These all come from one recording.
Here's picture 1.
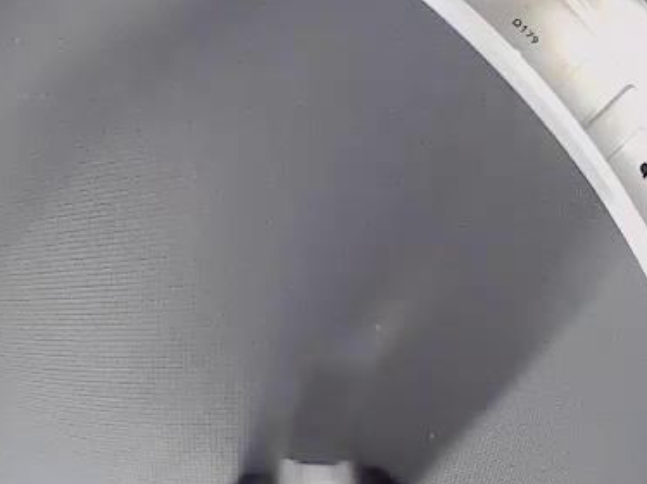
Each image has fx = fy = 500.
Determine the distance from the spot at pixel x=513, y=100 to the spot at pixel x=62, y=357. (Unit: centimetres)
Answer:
9.4
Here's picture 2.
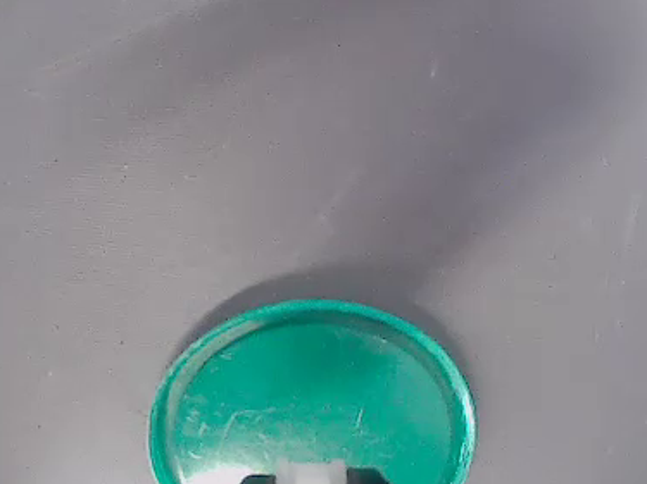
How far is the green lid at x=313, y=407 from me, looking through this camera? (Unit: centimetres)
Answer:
11.6
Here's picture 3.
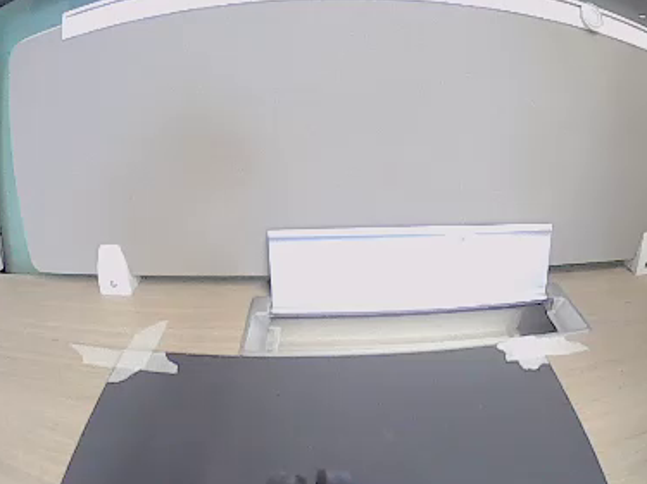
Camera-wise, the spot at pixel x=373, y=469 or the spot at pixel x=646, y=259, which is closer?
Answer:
spot at pixel x=373, y=469
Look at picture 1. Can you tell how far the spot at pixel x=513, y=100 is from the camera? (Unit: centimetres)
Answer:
7.8
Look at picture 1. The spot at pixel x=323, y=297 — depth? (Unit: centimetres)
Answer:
7.6
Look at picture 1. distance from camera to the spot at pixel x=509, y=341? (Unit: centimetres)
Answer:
7.9
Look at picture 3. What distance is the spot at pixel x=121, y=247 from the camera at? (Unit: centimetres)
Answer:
52.2
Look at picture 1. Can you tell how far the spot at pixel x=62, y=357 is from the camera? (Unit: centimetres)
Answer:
7.4
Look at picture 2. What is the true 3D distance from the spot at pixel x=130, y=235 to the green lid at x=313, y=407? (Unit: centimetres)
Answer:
6.2
